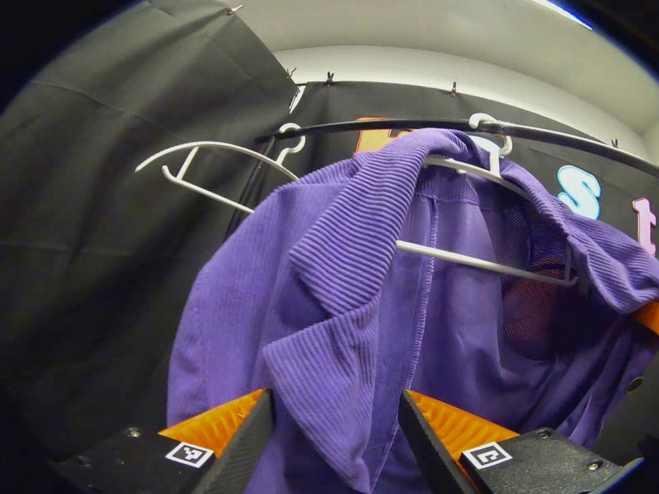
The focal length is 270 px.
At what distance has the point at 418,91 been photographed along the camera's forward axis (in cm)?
85.6

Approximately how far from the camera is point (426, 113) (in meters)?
0.825

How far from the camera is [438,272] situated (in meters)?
0.207

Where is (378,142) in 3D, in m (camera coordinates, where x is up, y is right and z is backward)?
(0.417, 0.166, -0.840)

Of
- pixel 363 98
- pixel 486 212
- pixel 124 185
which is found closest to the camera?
pixel 486 212

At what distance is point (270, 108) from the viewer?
893 millimetres

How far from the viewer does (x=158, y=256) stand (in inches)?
22.48

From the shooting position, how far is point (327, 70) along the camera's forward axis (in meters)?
1.022

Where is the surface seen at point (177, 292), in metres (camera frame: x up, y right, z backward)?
(-0.134, -0.426, -0.636)

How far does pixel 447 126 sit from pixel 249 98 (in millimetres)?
794

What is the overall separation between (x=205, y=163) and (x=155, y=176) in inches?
6.73

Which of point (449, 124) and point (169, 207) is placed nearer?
point (449, 124)

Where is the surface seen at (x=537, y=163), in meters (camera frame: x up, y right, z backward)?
(0.353, 0.712, -0.656)

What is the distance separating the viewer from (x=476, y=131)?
0.785 feet

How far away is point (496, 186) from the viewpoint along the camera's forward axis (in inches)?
8.70

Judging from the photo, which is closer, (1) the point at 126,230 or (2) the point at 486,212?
(2) the point at 486,212

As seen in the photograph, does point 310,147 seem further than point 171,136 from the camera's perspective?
Yes

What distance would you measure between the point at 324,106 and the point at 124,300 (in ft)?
3.507

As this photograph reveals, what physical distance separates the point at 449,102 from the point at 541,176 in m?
0.469

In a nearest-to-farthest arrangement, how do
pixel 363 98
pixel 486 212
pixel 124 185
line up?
pixel 486 212, pixel 124 185, pixel 363 98

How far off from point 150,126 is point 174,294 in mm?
506

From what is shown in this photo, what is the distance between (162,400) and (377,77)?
1.641 metres

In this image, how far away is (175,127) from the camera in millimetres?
533
